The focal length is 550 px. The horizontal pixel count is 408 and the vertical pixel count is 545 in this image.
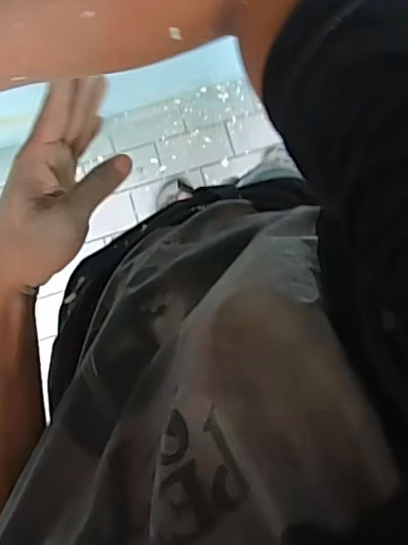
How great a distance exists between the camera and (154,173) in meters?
1.469

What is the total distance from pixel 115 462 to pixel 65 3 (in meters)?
0.203

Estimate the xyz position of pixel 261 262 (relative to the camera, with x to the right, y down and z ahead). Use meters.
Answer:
(0.028, -0.008, 0.272)

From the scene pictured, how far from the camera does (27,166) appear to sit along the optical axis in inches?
14.90

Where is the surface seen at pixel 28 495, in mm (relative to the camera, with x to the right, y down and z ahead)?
(-83, 100, 297)

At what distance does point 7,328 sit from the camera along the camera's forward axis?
401mm

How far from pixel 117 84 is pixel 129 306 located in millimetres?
1184

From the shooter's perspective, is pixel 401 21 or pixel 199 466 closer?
pixel 401 21

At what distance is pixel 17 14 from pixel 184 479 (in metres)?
0.202

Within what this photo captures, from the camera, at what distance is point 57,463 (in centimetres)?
30.3

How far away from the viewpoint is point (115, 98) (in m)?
1.434

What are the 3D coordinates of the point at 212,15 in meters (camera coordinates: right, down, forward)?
(0.003, -0.110, 0.218)

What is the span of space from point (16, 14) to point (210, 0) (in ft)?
0.293

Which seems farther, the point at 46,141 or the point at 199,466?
the point at 46,141

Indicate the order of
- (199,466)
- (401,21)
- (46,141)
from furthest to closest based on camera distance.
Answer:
1. (46,141)
2. (199,466)
3. (401,21)

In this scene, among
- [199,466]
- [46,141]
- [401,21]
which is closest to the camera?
[401,21]

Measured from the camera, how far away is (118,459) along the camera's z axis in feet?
0.883

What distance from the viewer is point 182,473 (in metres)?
0.220

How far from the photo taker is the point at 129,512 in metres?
0.248

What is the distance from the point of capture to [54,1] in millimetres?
224

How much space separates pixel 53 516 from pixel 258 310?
0.134 meters

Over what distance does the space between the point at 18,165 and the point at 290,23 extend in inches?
9.82
